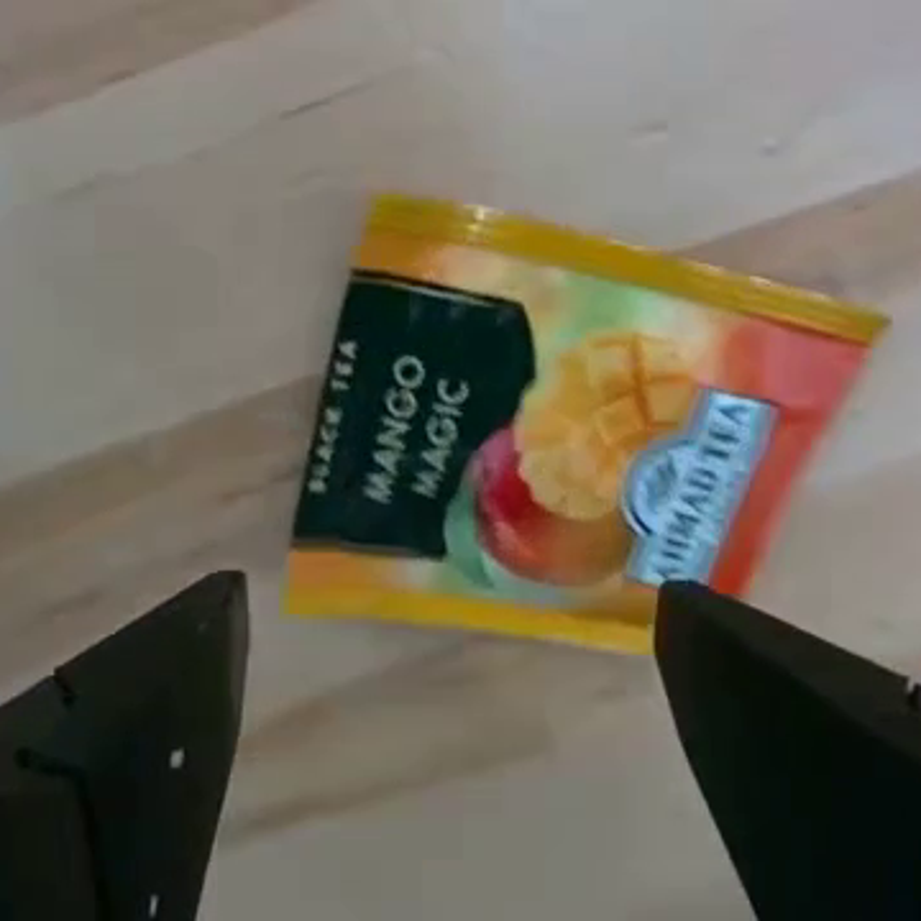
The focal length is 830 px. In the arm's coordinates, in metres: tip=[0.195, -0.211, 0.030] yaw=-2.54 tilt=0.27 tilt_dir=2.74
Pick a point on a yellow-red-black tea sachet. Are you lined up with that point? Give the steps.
Yellow-red-black tea sachet: at (571, 438)
Where the gripper would land: (429, 505)
Offset right in the image ≈ 0.022 m
Offset up in the image ≈ 0.011 m
Image right, in the arm's axes = (cos(yaw), sin(yaw)) = (cos(-2.54), sin(-2.54)) = (-0.824, -0.566)
Image up, in the arm's axes = (-sin(yaw), cos(yaw)) = (0.566, -0.824)
Move = offset right × image right + offset up × image up = 0.022 × (-0.824, -0.566) + 0.011 × (0.566, -0.824) = (-0.012, -0.022) m
New position = tip + move = (0.195, -0.211) + (-0.012, -0.022) = (0.183, -0.233) m
Distance to move = √((-0.012)² + (-0.022)²) = 0.025 m
Lined up (within 0.02 m)? 0.025 ≥ 0.02, so no
